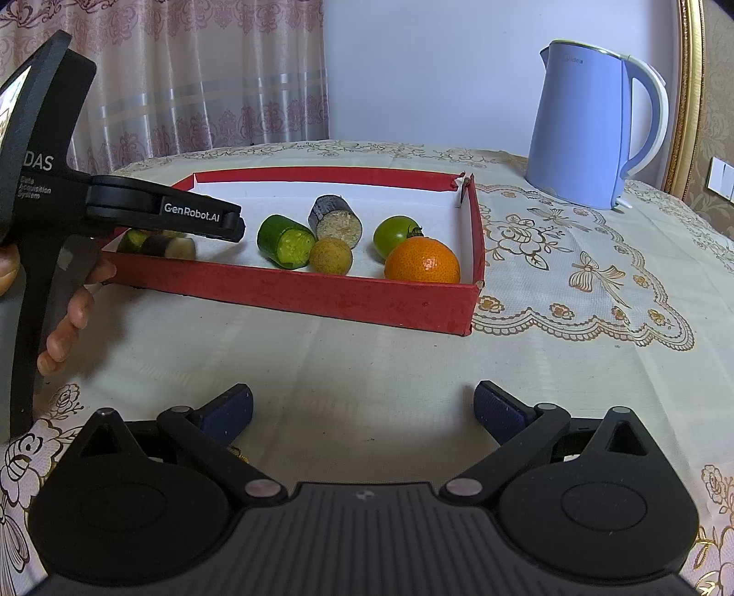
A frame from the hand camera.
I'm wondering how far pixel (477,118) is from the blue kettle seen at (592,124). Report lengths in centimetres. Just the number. 72.3
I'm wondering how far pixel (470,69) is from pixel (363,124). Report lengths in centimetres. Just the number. 47.3
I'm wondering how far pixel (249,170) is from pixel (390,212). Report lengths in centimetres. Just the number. 17.1
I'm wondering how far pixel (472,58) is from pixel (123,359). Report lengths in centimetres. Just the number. 115.0
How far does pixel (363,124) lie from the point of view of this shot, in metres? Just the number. 1.182
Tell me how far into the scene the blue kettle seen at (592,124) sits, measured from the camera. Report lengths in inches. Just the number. 12.9
